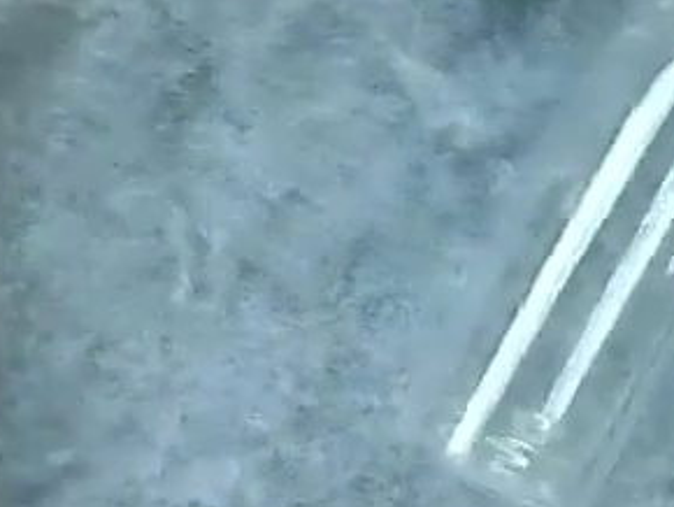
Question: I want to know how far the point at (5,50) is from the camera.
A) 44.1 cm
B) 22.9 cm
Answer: B)

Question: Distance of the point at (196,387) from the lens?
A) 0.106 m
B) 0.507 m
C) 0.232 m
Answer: C)

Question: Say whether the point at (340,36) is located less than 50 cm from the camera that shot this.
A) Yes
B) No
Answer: A)

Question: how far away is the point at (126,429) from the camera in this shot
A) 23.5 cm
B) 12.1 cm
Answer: A)

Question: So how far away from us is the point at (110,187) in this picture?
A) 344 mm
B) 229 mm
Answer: B)

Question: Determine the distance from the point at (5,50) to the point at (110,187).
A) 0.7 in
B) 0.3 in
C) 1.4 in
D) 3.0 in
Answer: C)

